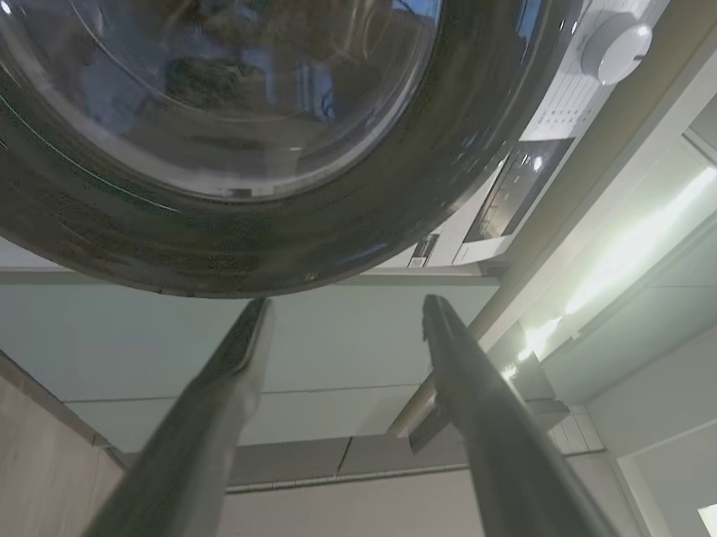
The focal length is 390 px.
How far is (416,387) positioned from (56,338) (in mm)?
705

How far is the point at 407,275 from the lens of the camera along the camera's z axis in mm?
579

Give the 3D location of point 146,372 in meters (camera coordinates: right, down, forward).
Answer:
(-0.406, 0.199, 0.733)

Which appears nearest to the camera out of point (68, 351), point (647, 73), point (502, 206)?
point (647, 73)

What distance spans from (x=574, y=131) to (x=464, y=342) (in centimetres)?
41.6

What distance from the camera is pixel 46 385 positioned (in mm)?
772

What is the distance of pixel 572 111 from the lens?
385 millimetres

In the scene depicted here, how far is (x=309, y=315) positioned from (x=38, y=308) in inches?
15.48

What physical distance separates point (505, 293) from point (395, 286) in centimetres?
17.9

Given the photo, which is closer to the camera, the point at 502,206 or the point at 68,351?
the point at 502,206

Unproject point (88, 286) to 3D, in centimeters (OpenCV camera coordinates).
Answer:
(-36.2, 2.5, 50.9)

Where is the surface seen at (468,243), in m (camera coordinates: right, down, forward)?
(0.150, -0.034, 0.528)

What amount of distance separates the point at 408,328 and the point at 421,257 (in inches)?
7.47

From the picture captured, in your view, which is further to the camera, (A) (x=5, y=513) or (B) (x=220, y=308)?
(A) (x=5, y=513)

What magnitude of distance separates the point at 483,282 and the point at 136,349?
59.2 cm

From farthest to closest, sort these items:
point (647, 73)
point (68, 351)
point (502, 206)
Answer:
point (68, 351) → point (502, 206) → point (647, 73)

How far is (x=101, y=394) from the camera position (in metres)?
0.81

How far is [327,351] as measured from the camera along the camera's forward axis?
0.72 metres

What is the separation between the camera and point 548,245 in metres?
0.52

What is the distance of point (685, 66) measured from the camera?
1.064 ft

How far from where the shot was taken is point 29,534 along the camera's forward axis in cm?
87.7

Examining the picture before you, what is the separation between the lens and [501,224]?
511mm
